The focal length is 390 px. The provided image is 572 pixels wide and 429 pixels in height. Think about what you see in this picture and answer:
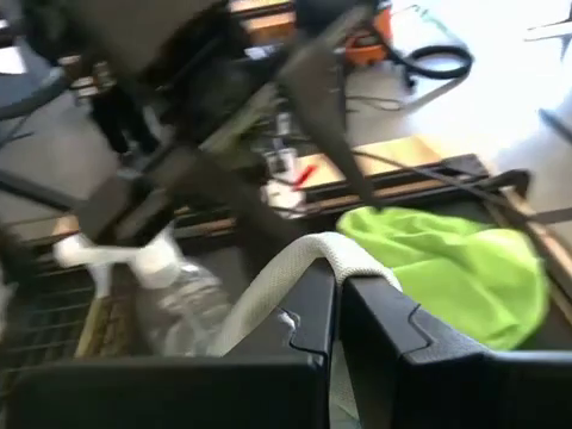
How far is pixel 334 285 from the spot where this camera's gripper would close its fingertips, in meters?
0.02

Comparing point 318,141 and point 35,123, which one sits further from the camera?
point 35,123

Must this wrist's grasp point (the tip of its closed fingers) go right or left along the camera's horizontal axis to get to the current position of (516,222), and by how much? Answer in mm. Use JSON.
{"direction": "right", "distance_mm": 303}

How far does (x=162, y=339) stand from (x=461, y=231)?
0.40m

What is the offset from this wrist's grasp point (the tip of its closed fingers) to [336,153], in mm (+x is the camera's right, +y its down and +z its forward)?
(7, -47, 70)

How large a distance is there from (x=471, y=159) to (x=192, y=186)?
57.1 centimetres

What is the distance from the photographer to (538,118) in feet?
6.98

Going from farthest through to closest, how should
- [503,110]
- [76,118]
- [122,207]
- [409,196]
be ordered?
[76,118]
[503,110]
[409,196]
[122,207]

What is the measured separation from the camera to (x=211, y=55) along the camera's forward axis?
0.581 feet

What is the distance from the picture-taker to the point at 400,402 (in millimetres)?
60

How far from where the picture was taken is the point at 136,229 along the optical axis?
200 mm

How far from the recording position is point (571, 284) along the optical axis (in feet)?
1.42

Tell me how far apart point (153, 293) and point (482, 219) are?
1.509ft

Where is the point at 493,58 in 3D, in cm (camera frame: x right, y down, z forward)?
(154.6, -115.6, 278.1)

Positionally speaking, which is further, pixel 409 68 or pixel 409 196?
pixel 409 68

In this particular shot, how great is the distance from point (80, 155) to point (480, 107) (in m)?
2.64

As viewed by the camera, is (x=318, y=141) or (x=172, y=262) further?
(x=172, y=262)

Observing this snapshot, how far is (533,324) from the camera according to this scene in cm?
41.1

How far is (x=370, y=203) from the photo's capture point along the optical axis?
18.4 centimetres

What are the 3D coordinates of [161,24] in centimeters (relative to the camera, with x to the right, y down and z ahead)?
(-4.6, -7.0, 14.4)

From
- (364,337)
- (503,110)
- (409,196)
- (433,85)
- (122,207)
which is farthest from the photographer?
(433,85)

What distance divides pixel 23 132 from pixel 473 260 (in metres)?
3.62

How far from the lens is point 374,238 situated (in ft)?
1.69

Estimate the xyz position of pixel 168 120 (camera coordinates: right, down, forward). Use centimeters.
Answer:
(-5.4, -4.3, 18.1)

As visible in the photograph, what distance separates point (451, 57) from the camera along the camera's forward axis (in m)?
2.82

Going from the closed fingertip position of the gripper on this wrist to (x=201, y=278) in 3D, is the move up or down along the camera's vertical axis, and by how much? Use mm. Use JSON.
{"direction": "down", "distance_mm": 35}

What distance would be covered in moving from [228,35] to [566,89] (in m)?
2.85
